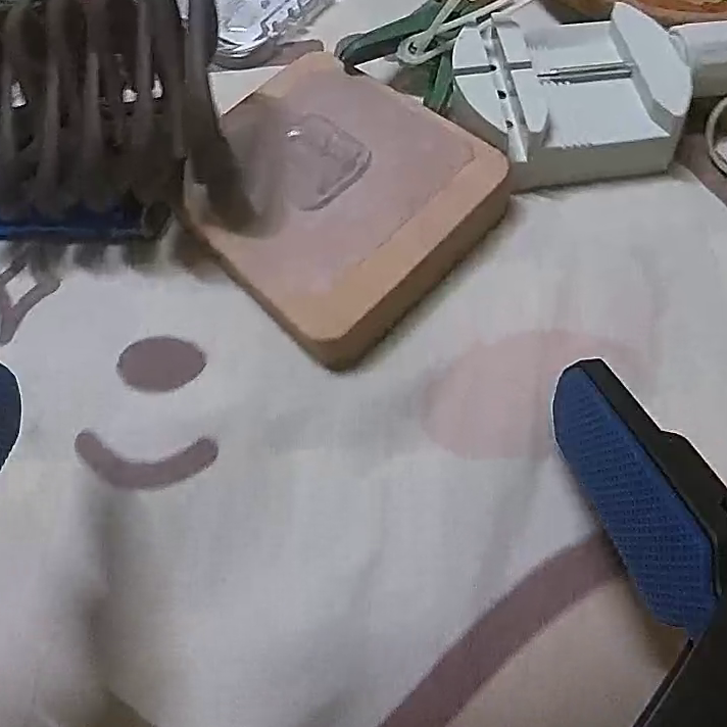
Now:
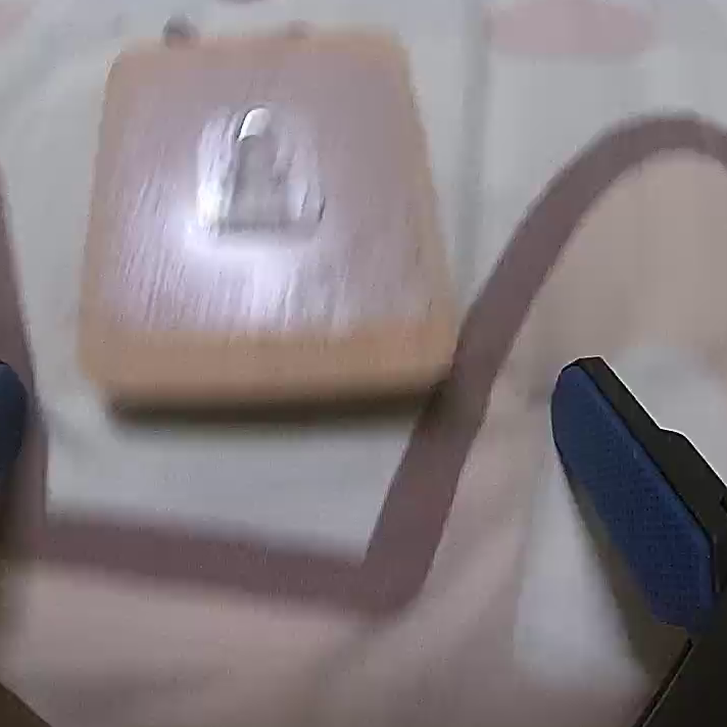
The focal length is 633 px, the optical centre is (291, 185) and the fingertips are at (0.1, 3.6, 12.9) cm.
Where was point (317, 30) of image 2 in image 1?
[228, 448]
